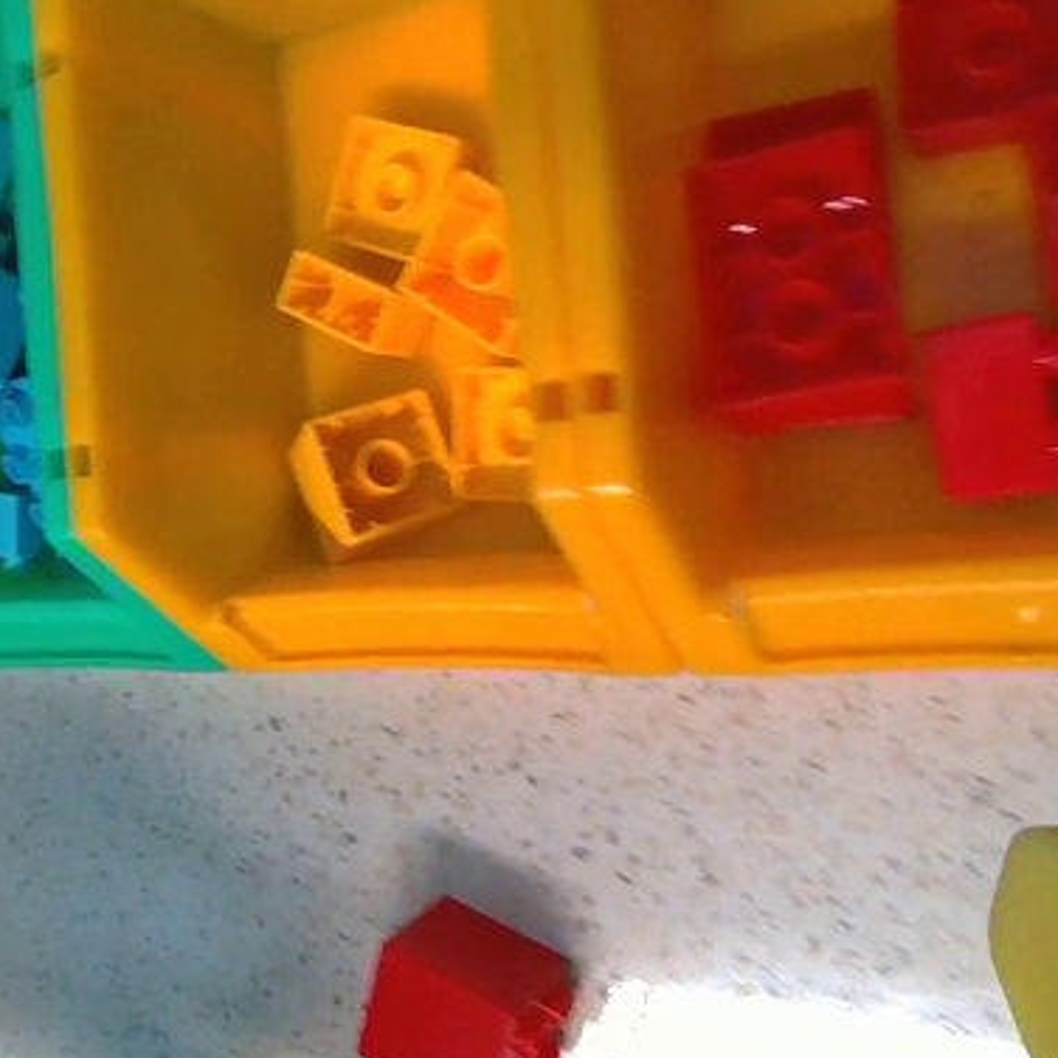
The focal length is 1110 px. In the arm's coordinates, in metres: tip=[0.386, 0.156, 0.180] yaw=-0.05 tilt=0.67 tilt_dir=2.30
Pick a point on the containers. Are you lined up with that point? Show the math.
Containers: at (395, 623)
Where the gripper would land if it went straight down: (807, 656)
Error right in the picture: about -0.090 m
Error up in the picture: about 0.001 m
Picture right, in the arm's axes = (cos(yaw), sin(yaw)) = (cos(-0.05), sin(-0.05)) = (0.999, -0.050)
Picture up, in the arm's axes = (-sin(yaw), cos(yaw)) = (0.050, 0.999)
Move = error right * picture right + error up * picture up = -0.090 * (0.999, -0.050) + 0.001 * (0.050, 0.999) = (-0.090, 0.005) m
Target = tip + move = (0.386, 0.156) + (-0.090, 0.005) = (0.296, 0.161) m
Distance to move = sqrt((-0.090)^2 + 0.005^2) = 0.090 m
Lined up (within 0.02 m)? 0.090 >= 0.02, so no
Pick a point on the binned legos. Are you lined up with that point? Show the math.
Binned legos: at (395, 468)
Where the gripper would land if it went straight down: (807, 656)
Error right in the picture: about -0.104 m
Error up in the picture: about 0.037 m
Picture right, in the arm's axes = (cos(yaw), sin(yaw)) = (cos(-0.05), sin(-0.05)) = (0.999, -0.050)
Picture up, in the arm's axes = (-sin(yaw), cos(yaw)) = (0.050, 0.999)
Move = error right * picture right + error up * picture up = -0.104 * (0.999, -0.050) + 0.037 * (0.050, 0.999) = (-0.102, 0.042) m
Target = tip + move = (0.386, 0.156) + (-0.102, 0.042) = (0.284, 0.198) m
Distance to move = sqrt((-0.102)^2 + 0.042^2) = 0.110 m
Lined up (within 0.02 m)? 0.110 >= 0.02, so no
